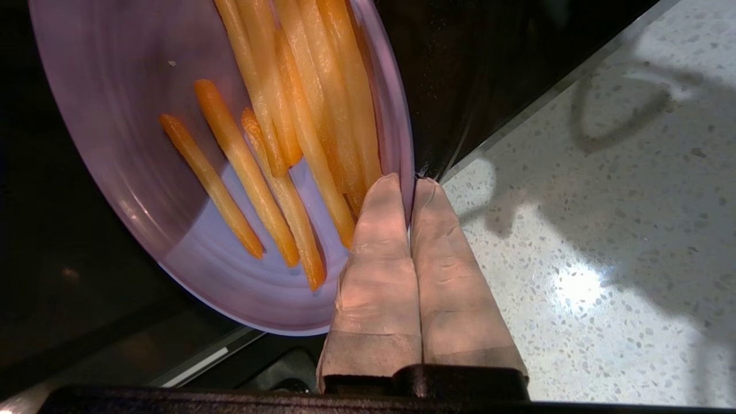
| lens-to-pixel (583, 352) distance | 21 cm |
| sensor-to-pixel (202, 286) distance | 20 cm |
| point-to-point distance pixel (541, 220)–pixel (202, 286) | 19 cm |
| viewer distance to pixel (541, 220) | 20 cm |
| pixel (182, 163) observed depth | 20 cm |
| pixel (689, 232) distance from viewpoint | 16 cm |
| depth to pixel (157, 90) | 18 cm |
